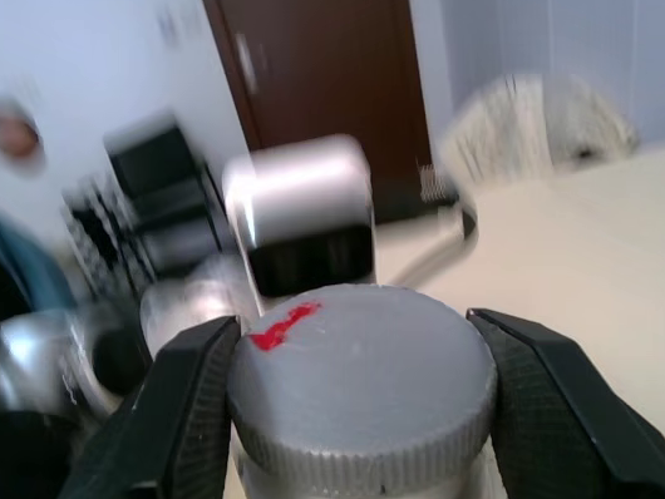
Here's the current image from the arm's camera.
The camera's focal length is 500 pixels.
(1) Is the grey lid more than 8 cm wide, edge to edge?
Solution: no
